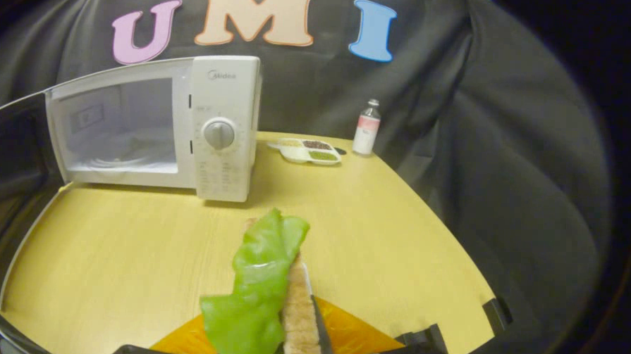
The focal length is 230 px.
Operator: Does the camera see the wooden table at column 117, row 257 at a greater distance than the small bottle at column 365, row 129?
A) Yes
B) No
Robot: B
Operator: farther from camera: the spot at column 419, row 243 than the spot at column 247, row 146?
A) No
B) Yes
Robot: B
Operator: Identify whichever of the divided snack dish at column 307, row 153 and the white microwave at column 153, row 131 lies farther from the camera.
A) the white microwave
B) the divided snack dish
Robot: B
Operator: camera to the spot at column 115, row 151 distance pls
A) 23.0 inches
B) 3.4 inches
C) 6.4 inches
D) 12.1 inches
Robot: D
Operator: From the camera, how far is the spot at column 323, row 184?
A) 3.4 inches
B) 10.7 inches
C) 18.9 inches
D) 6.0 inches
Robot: C
